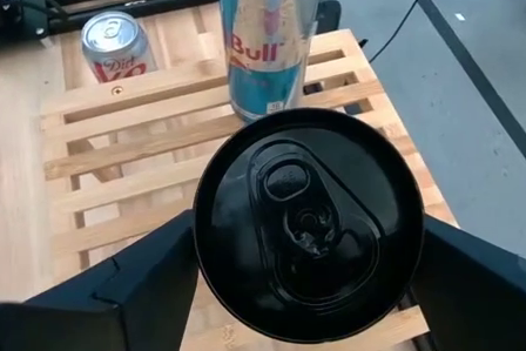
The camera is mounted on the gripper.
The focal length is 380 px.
With y measured upward from the image's bottom edge, is the y of the blue-and-silver Red Bull can seen at 271,26 less than the y of the black-topped can seen at 307,221?
a: yes
b: no
b
In standard image coordinates, where y grows downward, which of the blue-and-silver Red Bull can seen at 271,26 or the black-topped can seen at 307,221 has the smaller y value?
a: the blue-and-silver Red Bull can
b: the black-topped can
a
